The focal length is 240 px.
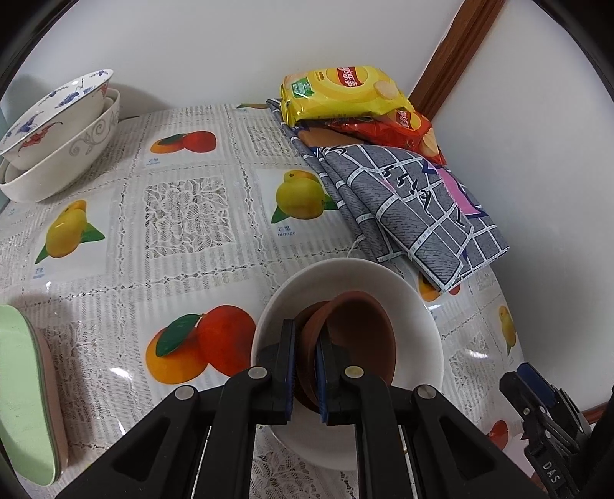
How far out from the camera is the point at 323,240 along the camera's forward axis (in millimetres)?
217

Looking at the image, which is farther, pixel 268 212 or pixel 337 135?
pixel 337 135

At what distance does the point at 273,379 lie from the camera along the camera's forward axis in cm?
7.4

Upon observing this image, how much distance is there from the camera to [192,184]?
7.94 inches

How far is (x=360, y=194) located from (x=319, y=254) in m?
0.067

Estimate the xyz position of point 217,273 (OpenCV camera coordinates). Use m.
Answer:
(-0.065, 0.005, 0.172)

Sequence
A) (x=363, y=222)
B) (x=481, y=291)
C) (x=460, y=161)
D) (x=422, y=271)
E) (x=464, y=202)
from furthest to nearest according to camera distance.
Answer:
(x=460, y=161) → (x=464, y=202) → (x=481, y=291) → (x=363, y=222) → (x=422, y=271)

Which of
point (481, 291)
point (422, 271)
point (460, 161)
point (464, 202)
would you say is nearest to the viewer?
point (422, 271)

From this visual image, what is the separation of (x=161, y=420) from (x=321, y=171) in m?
0.257

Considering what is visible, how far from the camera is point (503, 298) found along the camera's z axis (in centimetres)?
26.7

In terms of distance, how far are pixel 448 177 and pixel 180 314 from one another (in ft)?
1.242

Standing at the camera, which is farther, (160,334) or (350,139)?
(350,139)

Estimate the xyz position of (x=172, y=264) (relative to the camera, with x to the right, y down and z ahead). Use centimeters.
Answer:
(-10.1, -0.2, 16.3)

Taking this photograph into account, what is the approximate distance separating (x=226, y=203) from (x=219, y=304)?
9.6 centimetres

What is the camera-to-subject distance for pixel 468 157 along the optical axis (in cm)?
38.0

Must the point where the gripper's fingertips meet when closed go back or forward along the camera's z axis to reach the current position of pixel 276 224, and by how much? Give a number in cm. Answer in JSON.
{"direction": "forward", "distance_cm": 8.0}

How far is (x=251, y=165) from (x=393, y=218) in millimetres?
158

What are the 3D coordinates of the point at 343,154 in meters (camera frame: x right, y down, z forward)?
(0.041, -0.114, 0.218)

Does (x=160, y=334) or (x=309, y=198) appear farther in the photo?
(x=309, y=198)

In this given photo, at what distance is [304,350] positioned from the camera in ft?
0.337

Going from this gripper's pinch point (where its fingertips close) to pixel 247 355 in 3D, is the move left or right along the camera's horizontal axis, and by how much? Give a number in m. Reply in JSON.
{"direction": "left", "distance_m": 0.038}

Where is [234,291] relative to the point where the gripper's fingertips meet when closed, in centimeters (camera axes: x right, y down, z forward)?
(-5.1, -1.7, 3.9)

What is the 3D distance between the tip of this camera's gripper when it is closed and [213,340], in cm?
6.5

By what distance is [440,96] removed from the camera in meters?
0.365

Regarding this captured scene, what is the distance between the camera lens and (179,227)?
17.8cm

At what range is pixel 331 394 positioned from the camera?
6.8 cm

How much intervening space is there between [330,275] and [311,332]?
0.043 m
